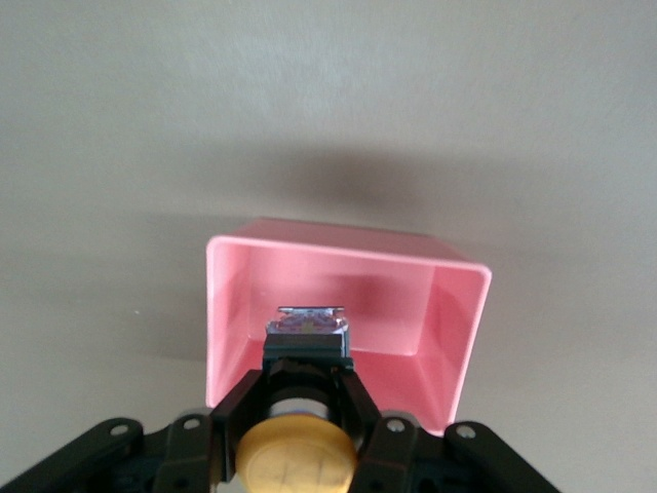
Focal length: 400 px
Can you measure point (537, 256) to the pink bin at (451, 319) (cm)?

~8.5 centimetres

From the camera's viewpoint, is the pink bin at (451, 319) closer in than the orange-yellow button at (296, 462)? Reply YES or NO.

NO

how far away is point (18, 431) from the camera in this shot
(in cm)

~32.3 centimetres

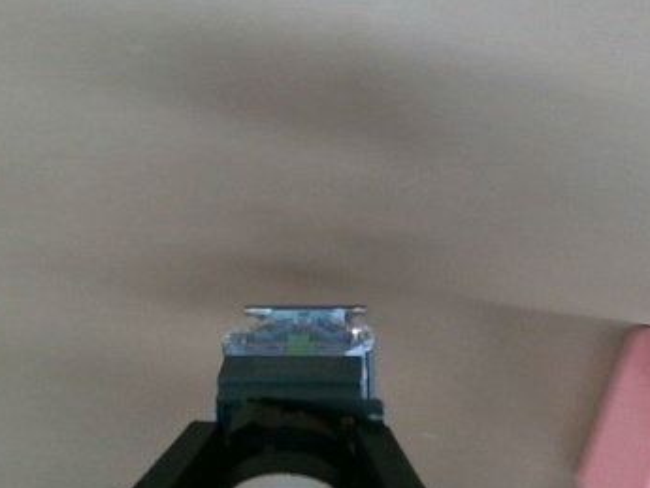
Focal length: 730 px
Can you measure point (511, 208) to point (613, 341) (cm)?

~8.7 centimetres

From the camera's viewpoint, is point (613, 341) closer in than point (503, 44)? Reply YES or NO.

NO

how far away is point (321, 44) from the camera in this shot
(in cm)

~30.6 centimetres

